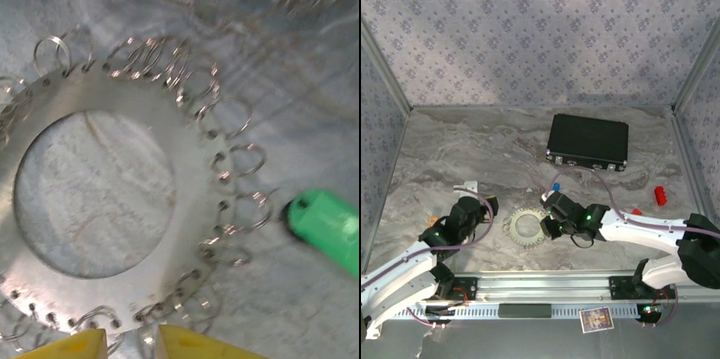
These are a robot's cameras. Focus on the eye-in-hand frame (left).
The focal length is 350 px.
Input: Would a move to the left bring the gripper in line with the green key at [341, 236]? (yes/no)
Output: No.
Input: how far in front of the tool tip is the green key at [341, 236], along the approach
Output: 5.4 centimetres.
